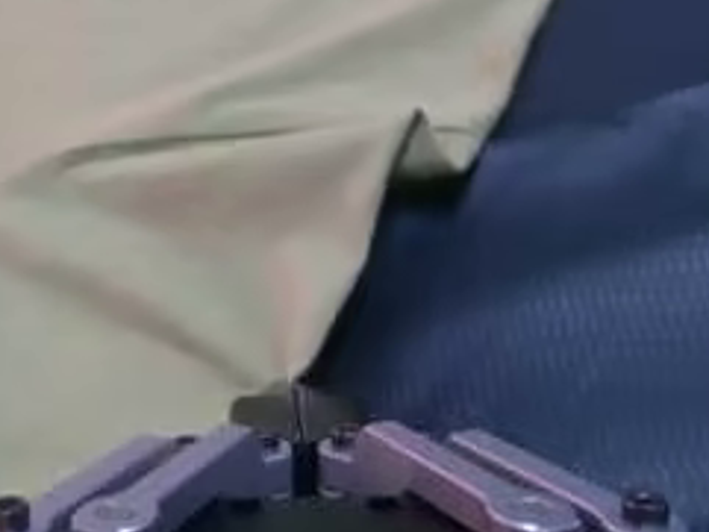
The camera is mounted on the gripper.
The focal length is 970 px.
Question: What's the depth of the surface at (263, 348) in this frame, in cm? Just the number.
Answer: 25.0

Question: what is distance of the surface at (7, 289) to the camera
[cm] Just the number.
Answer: 26.6

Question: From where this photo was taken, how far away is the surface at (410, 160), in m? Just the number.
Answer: 0.265

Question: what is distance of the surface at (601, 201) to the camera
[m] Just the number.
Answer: 0.255

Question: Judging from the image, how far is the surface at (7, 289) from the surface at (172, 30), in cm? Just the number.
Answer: 10.9

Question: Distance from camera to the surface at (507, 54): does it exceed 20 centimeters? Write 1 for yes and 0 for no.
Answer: 1

